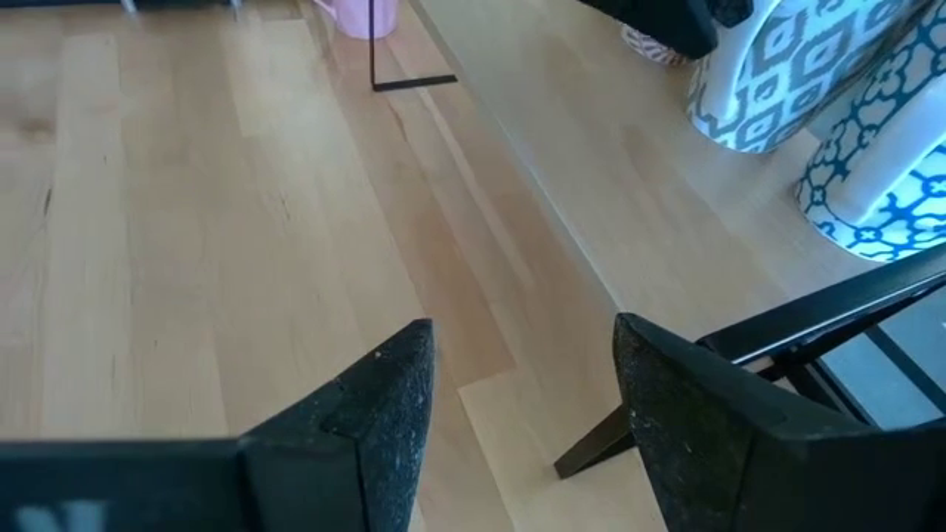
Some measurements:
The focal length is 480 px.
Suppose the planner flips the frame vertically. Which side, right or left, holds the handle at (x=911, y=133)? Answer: Right.
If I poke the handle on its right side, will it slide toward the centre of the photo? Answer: Yes.
